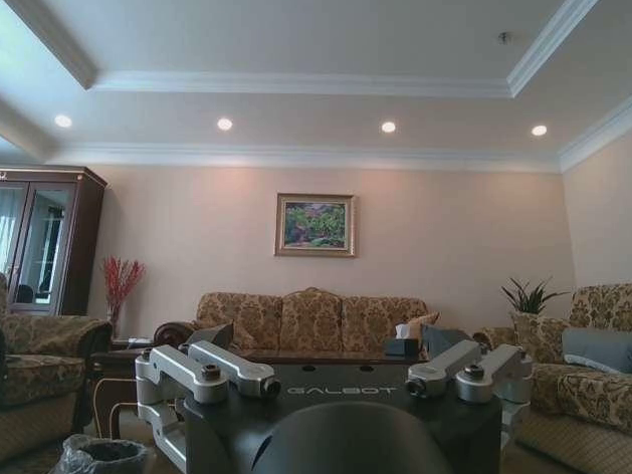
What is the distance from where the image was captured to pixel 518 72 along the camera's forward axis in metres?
3.029

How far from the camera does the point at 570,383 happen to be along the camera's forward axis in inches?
66.52

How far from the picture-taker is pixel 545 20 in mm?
2569

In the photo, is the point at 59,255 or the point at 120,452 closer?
the point at 120,452

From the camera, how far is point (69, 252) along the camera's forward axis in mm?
3380

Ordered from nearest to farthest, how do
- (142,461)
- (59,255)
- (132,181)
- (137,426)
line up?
1. (142,461)
2. (137,426)
3. (59,255)
4. (132,181)

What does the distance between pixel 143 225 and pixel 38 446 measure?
2354mm

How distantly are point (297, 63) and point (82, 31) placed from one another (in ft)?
4.953

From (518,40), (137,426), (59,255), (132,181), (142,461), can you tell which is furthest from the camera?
(132,181)

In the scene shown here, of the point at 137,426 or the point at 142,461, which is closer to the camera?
the point at 142,461

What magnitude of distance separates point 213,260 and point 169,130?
1.337 meters

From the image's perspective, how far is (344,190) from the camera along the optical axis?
3.994m

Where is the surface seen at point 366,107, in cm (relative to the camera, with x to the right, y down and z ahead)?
(42.7, -110.5, 336.9)

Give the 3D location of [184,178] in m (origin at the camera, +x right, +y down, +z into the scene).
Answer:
(-1.349, -0.603, 3.996)

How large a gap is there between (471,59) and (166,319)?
3.354 meters

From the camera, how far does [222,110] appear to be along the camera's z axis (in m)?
3.448

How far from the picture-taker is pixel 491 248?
12.675ft

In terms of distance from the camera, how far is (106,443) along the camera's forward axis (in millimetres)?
1170

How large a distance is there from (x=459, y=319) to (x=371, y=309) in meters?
0.893

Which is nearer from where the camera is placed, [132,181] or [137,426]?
[137,426]

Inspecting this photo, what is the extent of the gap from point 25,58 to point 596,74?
4186 millimetres

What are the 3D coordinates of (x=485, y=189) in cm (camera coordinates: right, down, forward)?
(172.9, -48.8, 402.6)

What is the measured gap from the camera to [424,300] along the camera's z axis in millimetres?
3718
